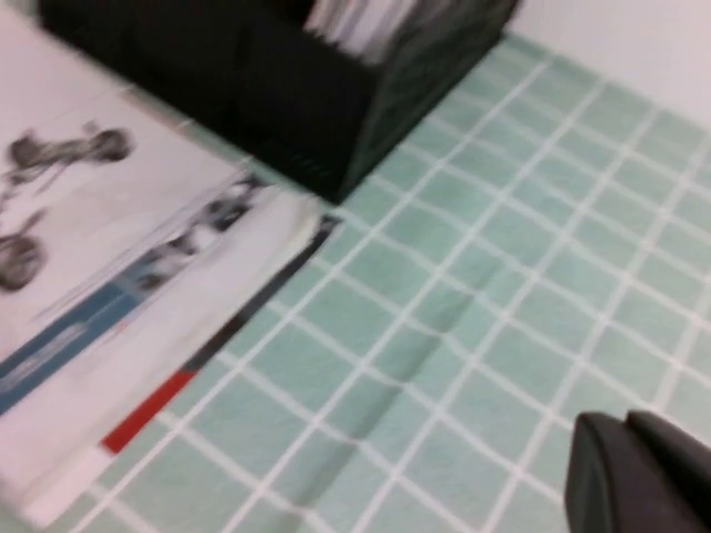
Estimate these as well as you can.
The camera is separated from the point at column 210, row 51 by 34 cm.
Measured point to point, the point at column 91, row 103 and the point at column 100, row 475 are 21 cm apart.
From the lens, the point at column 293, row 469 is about 27 cm away.
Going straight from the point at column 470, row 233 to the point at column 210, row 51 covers 17 cm.
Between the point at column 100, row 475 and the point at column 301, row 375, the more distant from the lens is the point at column 301, row 375.
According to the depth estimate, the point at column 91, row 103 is 37 cm from the camera.
